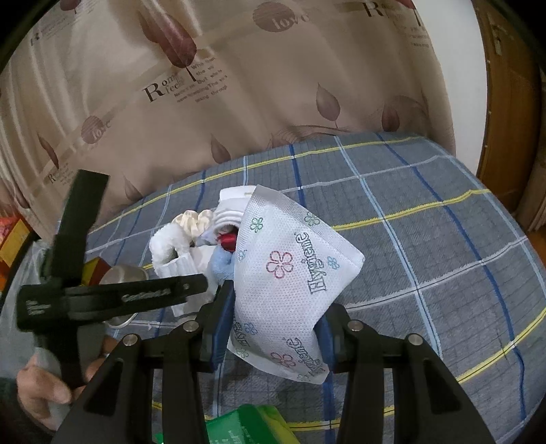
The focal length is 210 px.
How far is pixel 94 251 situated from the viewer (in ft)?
1.49

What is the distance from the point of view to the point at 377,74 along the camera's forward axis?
0.32 m

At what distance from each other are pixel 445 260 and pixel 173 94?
555 millimetres

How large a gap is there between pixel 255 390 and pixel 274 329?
11.7 centimetres

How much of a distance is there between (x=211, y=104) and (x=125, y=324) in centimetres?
43.1

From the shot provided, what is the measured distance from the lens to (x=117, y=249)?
41.0cm

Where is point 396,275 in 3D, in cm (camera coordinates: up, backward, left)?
(-4.7, -19.3, -13.3)

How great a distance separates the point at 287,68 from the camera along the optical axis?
0.33 metres

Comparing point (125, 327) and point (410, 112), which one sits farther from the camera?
point (410, 112)

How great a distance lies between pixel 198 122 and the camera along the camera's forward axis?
1.310ft

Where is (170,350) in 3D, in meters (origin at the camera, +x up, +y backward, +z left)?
(-0.042, -0.060, 0.036)

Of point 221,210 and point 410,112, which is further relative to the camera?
point 410,112

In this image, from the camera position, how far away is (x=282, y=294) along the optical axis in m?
0.10

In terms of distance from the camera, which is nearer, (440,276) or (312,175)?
(440,276)

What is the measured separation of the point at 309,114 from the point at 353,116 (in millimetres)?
106

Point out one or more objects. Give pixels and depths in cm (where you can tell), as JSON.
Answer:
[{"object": "wooden door", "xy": [505, 137]}, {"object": "leaf-print curtain", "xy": [205, 102], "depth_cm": 35.1}, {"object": "green pack", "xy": [246, 427]}]

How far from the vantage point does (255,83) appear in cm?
35.2

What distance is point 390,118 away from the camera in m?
0.40
